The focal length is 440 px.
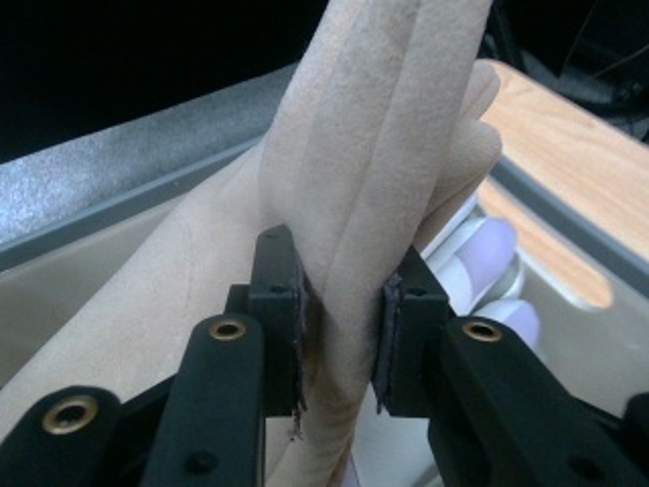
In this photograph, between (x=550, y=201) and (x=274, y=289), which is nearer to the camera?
(x=274, y=289)

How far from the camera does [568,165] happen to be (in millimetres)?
327

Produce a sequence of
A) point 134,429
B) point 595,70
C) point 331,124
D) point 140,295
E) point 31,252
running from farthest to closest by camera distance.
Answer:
point 595,70 → point 31,252 → point 140,295 → point 331,124 → point 134,429

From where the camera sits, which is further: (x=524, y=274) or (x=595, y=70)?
(x=595, y=70)

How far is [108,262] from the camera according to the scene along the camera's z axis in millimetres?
198

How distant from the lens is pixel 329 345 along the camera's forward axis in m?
0.092

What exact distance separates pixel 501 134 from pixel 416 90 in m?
0.303

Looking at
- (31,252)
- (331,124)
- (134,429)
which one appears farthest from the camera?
(31,252)

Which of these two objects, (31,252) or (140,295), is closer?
(140,295)

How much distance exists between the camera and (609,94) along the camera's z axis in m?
1.332

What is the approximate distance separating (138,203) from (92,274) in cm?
4.2

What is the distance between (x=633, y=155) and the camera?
0.335m

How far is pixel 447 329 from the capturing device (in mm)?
72

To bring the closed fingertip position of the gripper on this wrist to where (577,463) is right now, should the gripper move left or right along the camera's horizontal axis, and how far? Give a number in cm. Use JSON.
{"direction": "right", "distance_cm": 2.8}

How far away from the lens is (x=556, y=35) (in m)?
1.251

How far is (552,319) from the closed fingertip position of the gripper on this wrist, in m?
0.146

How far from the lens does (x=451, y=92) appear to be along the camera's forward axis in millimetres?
74

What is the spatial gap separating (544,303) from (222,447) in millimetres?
197

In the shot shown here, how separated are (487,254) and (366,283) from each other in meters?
0.117

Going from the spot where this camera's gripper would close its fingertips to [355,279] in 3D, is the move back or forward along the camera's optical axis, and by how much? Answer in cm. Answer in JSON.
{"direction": "back", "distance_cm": 2.8}

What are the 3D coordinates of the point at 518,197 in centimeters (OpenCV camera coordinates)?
(8.2, -2.0, 19.6)

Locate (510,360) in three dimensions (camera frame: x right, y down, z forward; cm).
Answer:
(2.6, 1.7, 6.5)

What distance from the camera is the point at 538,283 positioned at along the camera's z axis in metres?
0.208

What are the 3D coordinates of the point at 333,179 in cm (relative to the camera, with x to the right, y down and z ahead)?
(0.2, -1.2, 8.5)

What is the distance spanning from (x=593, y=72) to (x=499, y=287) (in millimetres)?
1385

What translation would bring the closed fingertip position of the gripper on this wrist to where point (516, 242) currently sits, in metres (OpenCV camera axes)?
(0.085, -0.007, 0.089)
